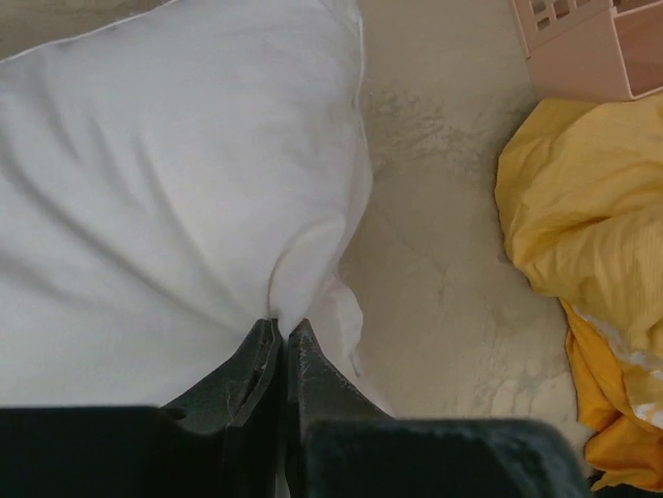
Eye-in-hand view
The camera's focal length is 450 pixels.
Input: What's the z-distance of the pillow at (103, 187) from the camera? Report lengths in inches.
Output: 8.0
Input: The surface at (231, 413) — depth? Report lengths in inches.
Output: 2.8
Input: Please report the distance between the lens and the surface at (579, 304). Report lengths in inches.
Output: 14.8
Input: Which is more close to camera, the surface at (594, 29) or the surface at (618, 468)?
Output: surface at (594, 29)
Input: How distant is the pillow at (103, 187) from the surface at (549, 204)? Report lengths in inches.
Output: 12.6
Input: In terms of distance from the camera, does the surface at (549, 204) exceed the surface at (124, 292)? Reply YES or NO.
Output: YES
